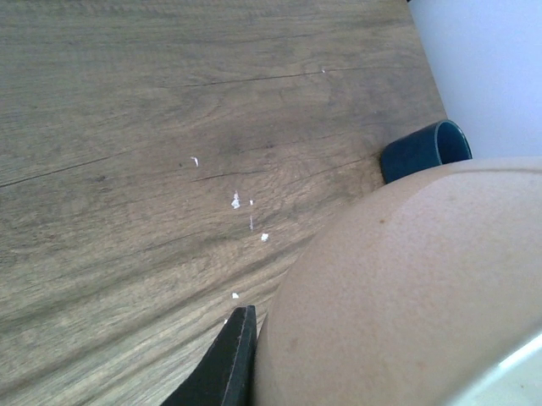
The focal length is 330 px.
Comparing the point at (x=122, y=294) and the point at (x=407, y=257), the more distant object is the point at (x=122, y=294).
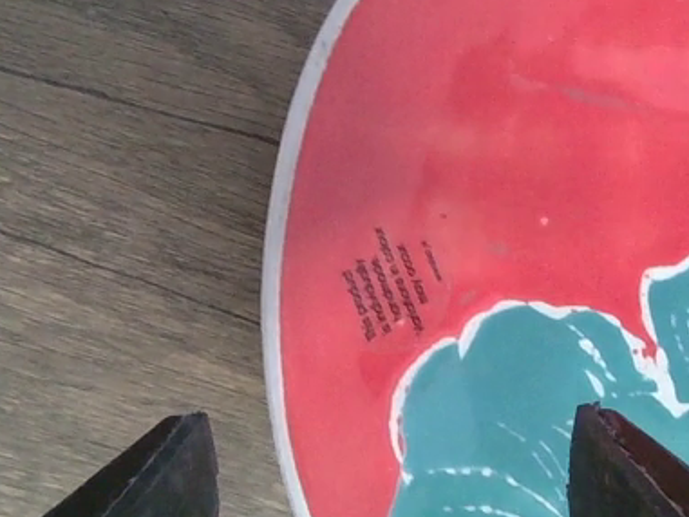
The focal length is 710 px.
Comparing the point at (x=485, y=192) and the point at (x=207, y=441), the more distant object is the point at (x=485, y=192).
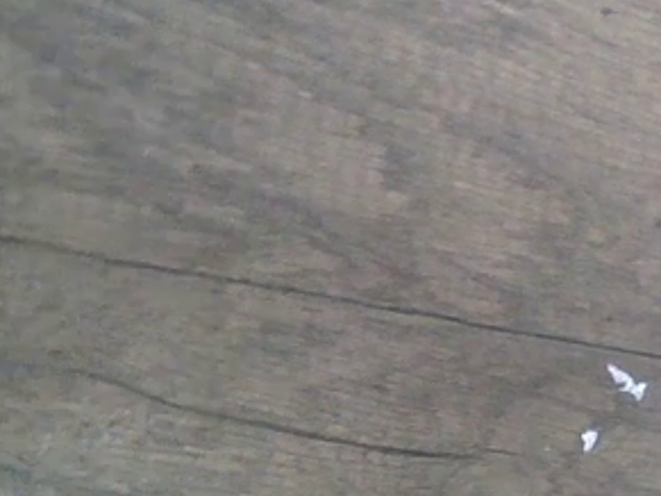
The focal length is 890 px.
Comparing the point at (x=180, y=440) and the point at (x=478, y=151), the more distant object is the point at (x=478, y=151).
